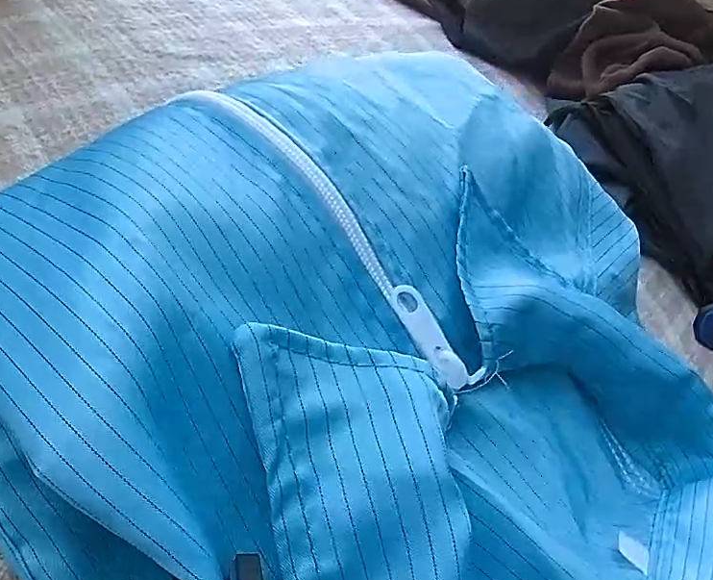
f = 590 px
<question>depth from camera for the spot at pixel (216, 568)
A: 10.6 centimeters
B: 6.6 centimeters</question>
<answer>A: 10.6 centimeters</answer>
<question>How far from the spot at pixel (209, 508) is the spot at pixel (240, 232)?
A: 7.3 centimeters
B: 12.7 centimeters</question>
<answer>A: 7.3 centimeters</answer>
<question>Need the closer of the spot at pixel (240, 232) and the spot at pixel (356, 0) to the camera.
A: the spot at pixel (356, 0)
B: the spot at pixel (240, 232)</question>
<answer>B: the spot at pixel (240, 232)</answer>
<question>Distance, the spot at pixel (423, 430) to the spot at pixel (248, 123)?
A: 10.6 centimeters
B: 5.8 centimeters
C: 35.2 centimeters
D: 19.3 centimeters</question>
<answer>A: 10.6 centimeters</answer>
